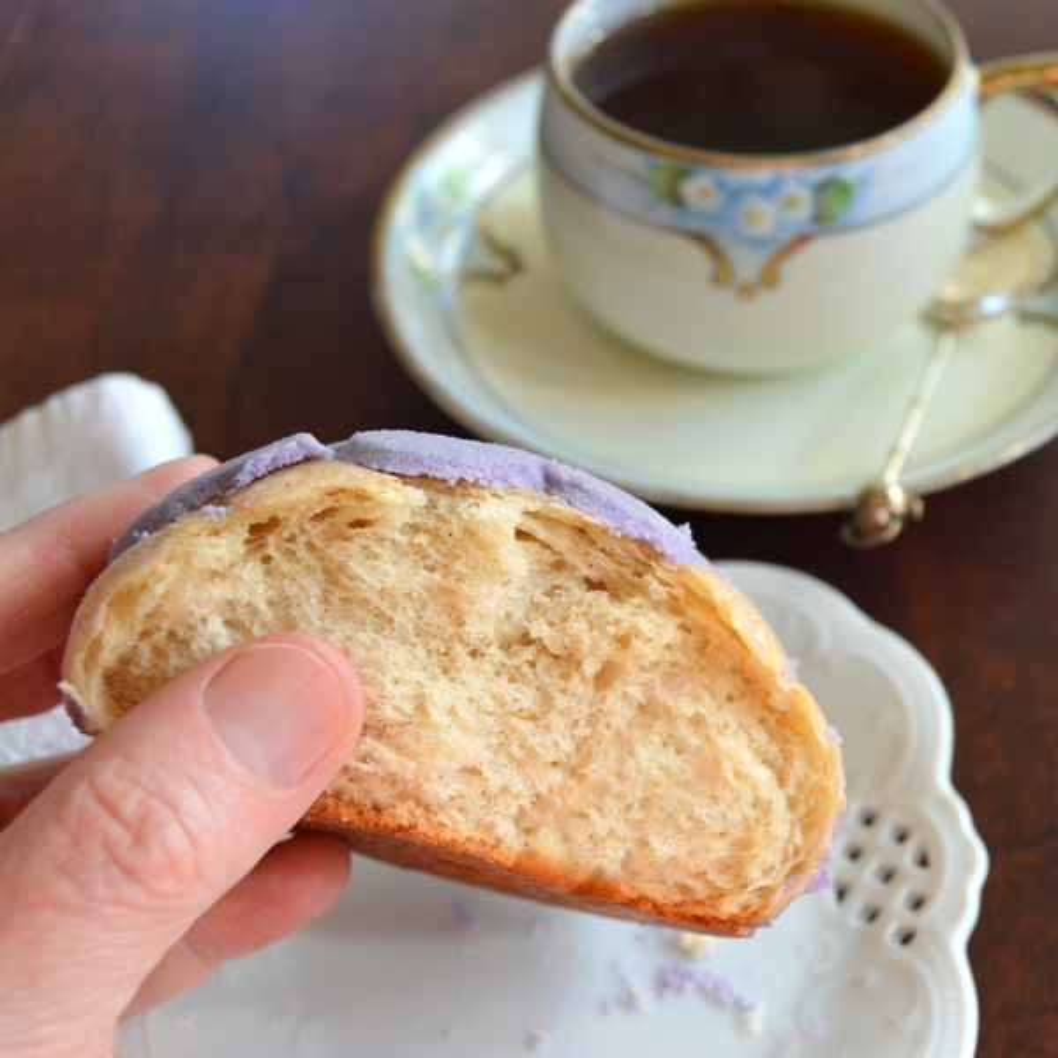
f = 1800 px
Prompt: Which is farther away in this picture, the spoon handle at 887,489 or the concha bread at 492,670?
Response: the spoon handle

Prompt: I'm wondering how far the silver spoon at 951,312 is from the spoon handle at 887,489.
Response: about 5.7 cm

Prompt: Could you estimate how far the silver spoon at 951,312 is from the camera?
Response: about 33.3 cm

